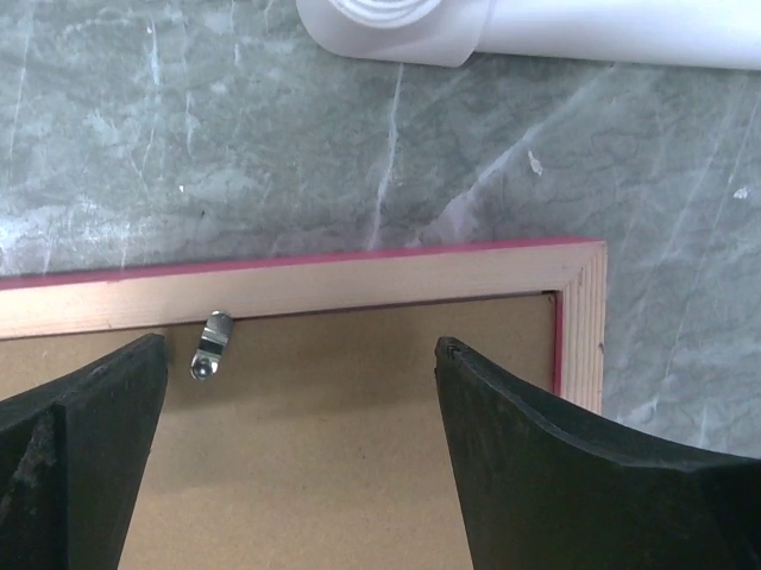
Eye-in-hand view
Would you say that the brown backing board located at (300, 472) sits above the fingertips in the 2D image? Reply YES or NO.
NO.

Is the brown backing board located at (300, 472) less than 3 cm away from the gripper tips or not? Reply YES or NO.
NO

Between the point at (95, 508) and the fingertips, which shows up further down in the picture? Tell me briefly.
The point at (95, 508) is further down in the picture.

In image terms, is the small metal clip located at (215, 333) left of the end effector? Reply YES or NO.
YES

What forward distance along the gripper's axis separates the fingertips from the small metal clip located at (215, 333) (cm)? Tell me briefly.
Around 0.6 cm forward.

